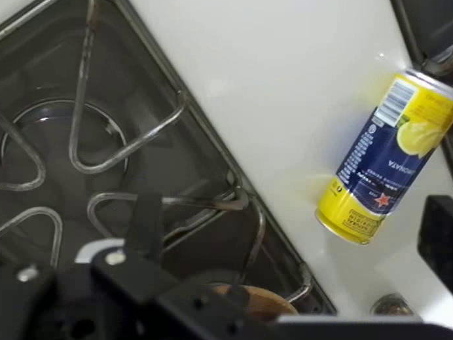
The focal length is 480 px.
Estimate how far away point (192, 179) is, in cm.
41.0
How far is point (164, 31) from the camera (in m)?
0.346
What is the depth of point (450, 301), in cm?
57.0
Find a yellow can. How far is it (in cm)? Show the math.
Pixel: (388, 156)
Edge pixels: (339, 236), (436, 80)
Size in pixels = √((436 − 339)² + (236 − 80)²) = 184 px
Actual size ≈ 14.6 cm
Depth = focal length × actual size / size in pixels = 480 × 14.6 / 184 = 38.1 cm
